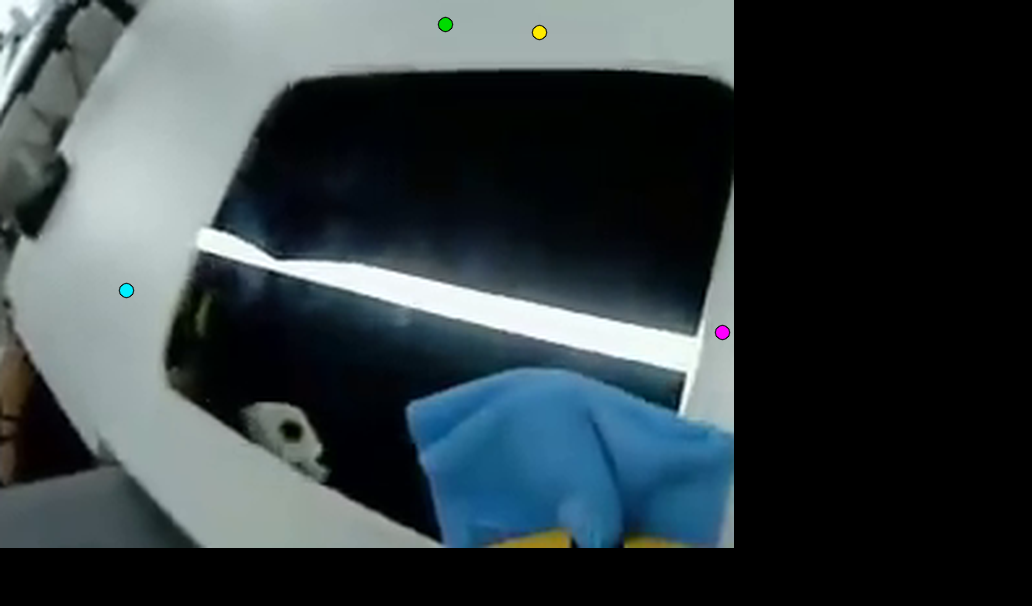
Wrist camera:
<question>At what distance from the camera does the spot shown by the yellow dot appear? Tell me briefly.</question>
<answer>About 193 millimeters.</answer>
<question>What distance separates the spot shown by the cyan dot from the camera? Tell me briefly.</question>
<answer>Looks like 317 millimeters.</answer>
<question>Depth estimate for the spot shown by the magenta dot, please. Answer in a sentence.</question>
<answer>The depth is 116 millimeters.</answer>
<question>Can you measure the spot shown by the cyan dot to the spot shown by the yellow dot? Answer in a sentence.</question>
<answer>The distance is about 266 millimeters.</answer>
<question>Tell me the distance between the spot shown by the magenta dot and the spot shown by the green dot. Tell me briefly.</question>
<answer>179 millimeters</answer>
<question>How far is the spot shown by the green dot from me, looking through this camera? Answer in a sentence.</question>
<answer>I'd estimate 229 millimeters.</answer>
